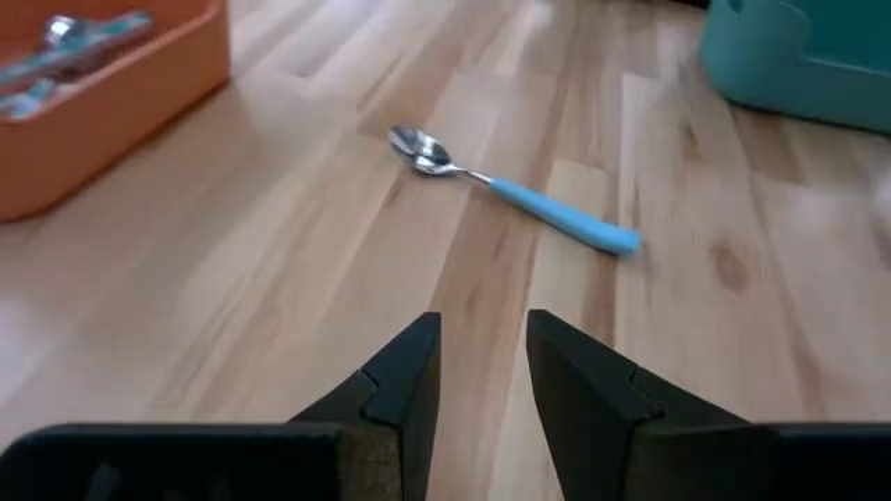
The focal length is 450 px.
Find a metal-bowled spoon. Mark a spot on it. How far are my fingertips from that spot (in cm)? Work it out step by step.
Where the fingertips would meet: pixel (490, 333), depth ≈ 11.0 cm
Metal-bowled spoon: pixel (614, 238), depth ≈ 24.0 cm
Ahead = object depth - fingertip depth = 24.0 - 11.0 = 13.0 cm
Right of the fingertips ≈ 7.8 cm
Down from the fingertips ≈ -2.7 cm
Straight-line distance = √(ahead² + right² + down²) = √(13.0² + 7.8² + (-2.7)²) = 15.4 cm
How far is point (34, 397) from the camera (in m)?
0.163
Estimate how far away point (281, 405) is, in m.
0.173
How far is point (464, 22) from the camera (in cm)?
40.7
